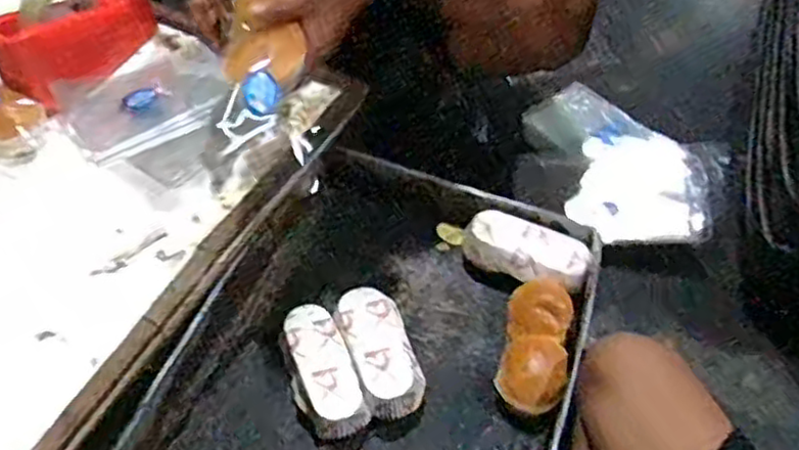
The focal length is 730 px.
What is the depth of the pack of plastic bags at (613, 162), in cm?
104.5
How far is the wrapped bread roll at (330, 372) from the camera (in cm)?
75.4
